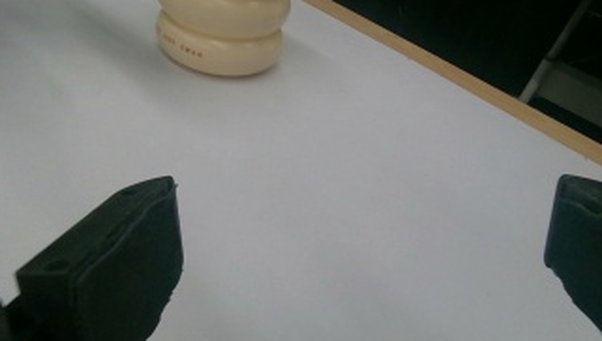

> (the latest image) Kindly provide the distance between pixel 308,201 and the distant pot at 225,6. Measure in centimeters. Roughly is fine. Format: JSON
{"answer_cm": 15}
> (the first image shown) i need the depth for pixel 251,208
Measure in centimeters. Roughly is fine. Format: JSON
{"answer_cm": 23}
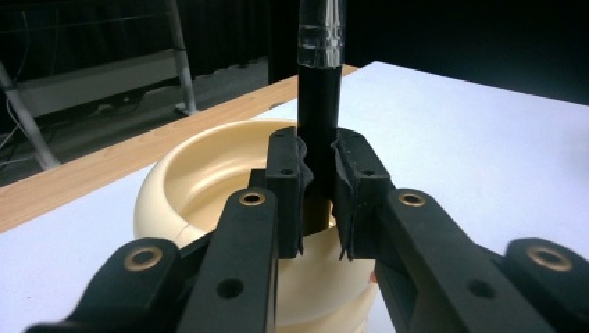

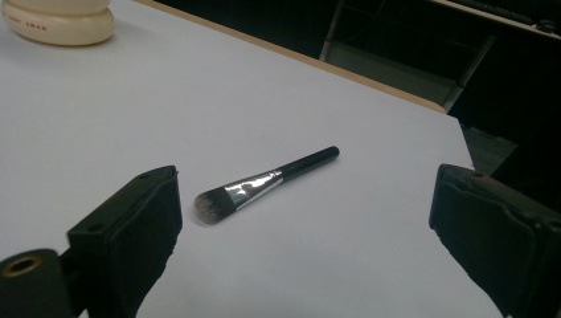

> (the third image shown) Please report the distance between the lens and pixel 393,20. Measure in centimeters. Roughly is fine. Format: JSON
{"answer_cm": 153}
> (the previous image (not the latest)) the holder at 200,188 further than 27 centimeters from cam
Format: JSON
{"answer": false}
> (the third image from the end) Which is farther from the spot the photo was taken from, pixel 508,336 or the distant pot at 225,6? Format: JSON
{"answer": "distant pot at 225,6"}
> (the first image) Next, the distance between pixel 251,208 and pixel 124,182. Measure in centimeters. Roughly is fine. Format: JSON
{"answer_cm": 7}
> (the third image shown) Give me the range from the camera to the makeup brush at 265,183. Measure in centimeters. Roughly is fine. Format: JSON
{"answer_cm": 21}
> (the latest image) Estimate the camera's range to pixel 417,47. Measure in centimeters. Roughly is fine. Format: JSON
{"answer_cm": 157}
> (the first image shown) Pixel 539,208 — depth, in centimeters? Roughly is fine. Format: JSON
{"answer_cm": 29}
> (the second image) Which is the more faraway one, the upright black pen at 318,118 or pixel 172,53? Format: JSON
{"answer": "pixel 172,53"}
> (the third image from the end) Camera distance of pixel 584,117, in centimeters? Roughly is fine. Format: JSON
{"answer_cm": 148}
